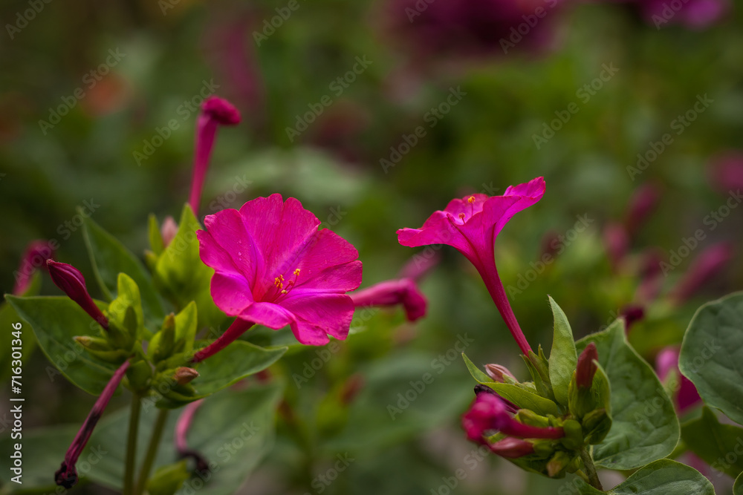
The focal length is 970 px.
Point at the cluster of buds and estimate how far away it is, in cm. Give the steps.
Position in the image: (541, 426)
Opposite edges: (464, 427), (609, 411)
Apparent size = sqrt((609 - 464)**2 + (427 - 411)**2) = 146 px
Physical size ~ 2.4 cm
Distance from the camera = focal length * physical size / apparent size = 970 * 2.4 / 146 = 15.9 cm
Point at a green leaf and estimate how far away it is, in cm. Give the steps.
Position in the image: (631, 404)
Opposite edges: (612, 323), (645, 464)
Apparent size = sqrt((645 - 612)**2 + (464 - 323)**2) = 145 px
Physical size ~ 2.5 cm
Distance from the camera = focal length * physical size / apparent size = 970 * 2.5 / 145 = 16.7 cm
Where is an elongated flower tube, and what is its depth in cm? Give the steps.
Position in the image: (479, 237)
Opposite edges: (467, 197), (525, 354)
Apparent size = sqrt((525 - 467)**2 + (354 - 197)**2) = 167 px
Physical size ~ 2.9 cm
Distance from the camera = focal length * physical size / apparent size = 970 * 2.9 / 167 = 16.8 cm
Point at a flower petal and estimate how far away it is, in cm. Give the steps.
Position in the image: (320, 317)
Opposite edges: (281, 305), (353, 316)
Apparent size = sqrt((353 - 281)**2 + (316 - 305)**2) = 73 px
Physical size ~ 1.2 cm
Distance from the camera = focal length * physical size / apparent size = 970 * 1.2 / 73 = 15.9 cm
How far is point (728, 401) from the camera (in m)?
0.171
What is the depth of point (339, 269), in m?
0.173
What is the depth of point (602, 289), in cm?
25.0
